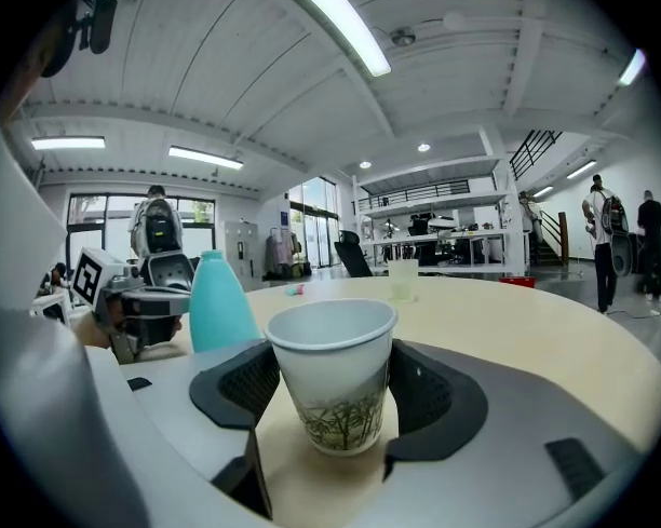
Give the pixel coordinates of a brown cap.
The camera can't see the brown cap from here.
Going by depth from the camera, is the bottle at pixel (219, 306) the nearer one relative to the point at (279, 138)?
yes
